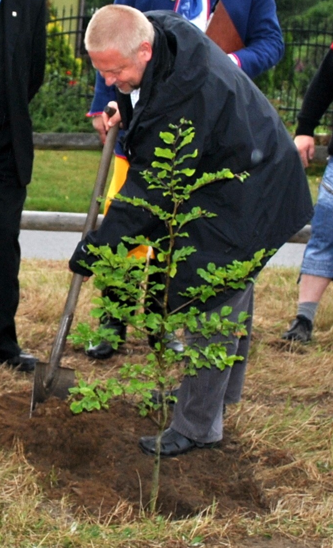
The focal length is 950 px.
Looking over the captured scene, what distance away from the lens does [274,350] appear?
500 cm

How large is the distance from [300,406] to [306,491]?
0.87 m

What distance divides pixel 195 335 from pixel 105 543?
80cm

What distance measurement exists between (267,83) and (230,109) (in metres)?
10.4

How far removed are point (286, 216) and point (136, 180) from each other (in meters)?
0.62

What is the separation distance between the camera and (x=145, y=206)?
293 centimetres

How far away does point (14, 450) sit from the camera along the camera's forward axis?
11.3ft

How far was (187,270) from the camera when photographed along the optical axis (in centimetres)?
329

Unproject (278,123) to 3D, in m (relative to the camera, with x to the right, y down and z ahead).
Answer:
(0.40, -0.53, 3.37)

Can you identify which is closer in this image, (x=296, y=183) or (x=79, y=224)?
(x=296, y=183)

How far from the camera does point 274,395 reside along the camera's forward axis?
4363 millimetres

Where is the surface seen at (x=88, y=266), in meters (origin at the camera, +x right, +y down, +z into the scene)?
(-0.26, -0.03, 3.19)

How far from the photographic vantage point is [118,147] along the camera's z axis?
172 inches

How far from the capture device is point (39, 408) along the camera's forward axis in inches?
145

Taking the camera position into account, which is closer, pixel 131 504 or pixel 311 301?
pixel 131 504

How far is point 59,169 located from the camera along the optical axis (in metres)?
11.8

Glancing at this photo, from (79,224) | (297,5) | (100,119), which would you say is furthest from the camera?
(297,5)

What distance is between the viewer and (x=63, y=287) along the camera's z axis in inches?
227

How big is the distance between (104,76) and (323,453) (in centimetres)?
166

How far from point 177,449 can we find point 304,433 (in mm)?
593

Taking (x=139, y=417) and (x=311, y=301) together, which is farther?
(x=311, y=301)

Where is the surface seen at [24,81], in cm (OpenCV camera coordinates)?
(-61, -83, 408)

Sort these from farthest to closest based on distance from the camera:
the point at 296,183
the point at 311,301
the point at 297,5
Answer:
the point at 297,5
the point at 311,301
the point at 296,183
